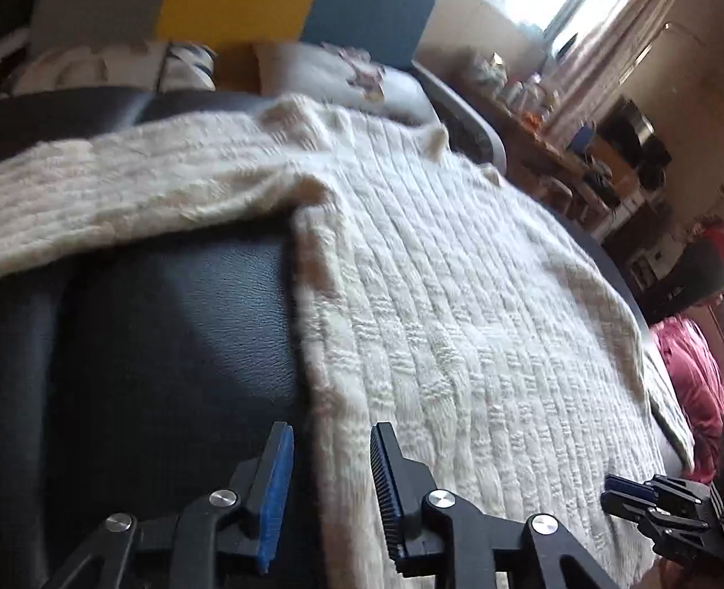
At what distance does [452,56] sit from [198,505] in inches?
64.54

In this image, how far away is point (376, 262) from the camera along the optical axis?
0.696ft

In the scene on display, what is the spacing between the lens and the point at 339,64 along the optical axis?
0.735m

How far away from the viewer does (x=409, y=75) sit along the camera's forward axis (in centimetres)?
95.7

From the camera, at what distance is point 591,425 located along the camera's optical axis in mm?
236

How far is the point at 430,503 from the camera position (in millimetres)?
72

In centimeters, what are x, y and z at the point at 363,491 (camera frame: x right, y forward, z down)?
(0.2, 12.2, 7.7)

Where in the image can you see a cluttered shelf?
(594, 152)

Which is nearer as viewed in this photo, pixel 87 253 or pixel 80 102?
pixel 87 253

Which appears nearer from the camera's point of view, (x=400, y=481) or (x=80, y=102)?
(x=400, y=481)

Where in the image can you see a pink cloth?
(691,385)

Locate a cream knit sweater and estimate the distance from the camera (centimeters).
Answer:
(452, 283), 24.3 centimeters

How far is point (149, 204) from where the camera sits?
15.1cm

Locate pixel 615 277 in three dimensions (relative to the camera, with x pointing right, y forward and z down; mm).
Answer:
(523, 580, -52)

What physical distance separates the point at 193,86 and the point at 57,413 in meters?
0.664

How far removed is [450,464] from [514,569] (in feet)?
0.313

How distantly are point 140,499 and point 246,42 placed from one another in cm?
100.1

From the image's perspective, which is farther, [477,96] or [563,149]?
[563,149]

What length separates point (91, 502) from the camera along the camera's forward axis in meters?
0.079

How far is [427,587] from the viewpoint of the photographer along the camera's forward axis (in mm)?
105
